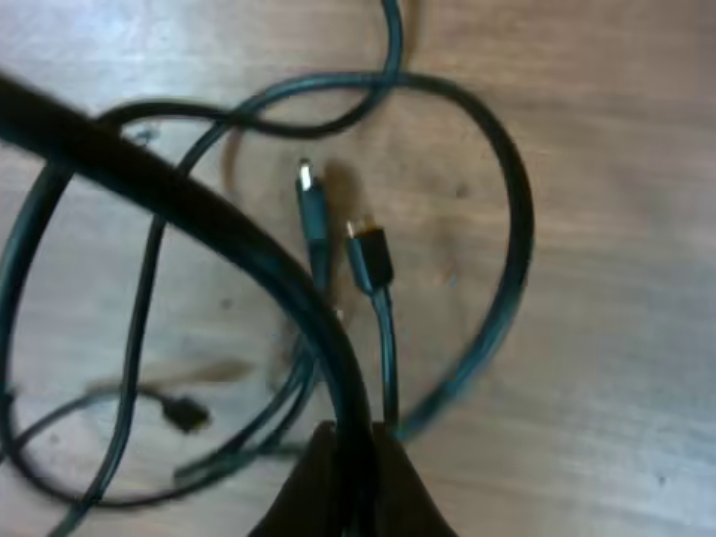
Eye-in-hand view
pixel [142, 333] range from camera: 24.7 cm
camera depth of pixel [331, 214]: 21.3 cm
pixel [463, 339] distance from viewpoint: 21.8 cm
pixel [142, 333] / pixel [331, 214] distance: 11.9 cm
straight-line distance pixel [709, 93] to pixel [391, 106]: 11.7 cm
